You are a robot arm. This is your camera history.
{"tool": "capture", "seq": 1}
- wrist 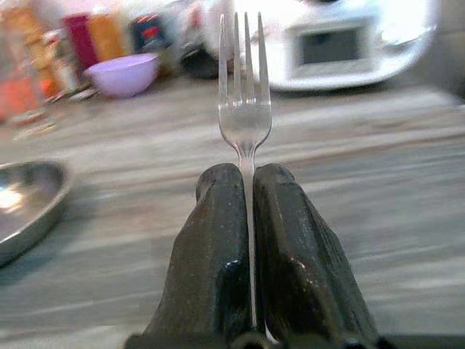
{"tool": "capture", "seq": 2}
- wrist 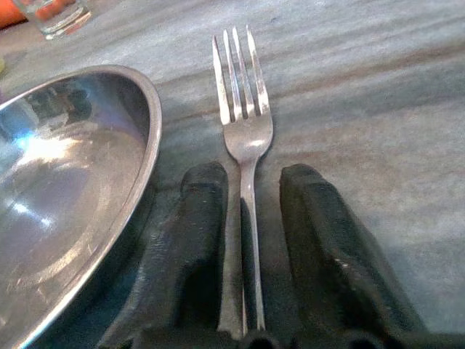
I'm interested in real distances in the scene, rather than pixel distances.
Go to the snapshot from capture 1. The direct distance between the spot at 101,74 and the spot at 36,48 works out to 0.245 meters.
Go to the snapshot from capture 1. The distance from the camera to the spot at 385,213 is 0.195 meters.
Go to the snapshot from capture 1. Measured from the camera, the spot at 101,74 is 0.547 meters away.
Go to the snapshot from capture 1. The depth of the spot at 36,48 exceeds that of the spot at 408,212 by 0.468 meters.
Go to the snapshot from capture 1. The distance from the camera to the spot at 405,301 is 0.139 meters.
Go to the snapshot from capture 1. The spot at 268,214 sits 0.071 meters from the camera.
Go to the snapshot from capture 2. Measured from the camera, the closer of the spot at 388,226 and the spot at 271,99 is the spot at 388,226.
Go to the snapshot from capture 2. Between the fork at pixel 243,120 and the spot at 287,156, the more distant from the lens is the fork at pixel 243,120.
